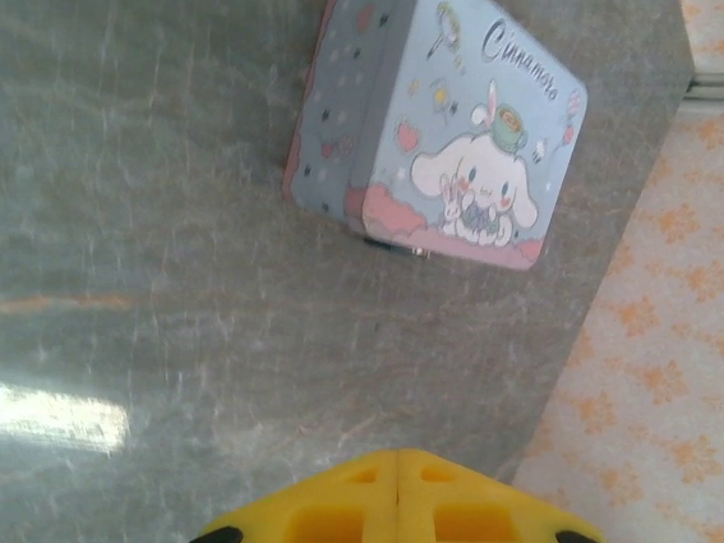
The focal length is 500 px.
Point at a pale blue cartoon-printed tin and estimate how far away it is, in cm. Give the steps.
Location: (469, 127)
Edge pixels: (403, 244), (510, 16)
Apparent size = √((510 - 403)² + (244 - 16)²) = 252 px
Physical size ≈ 13.3 cm
Distance from the camera = focal length · physical size / apparent size = 500 · 13.3 / 252 = 26.4 cm
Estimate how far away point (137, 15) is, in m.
0.212
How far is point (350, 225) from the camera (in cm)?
24.6
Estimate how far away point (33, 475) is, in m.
0.237
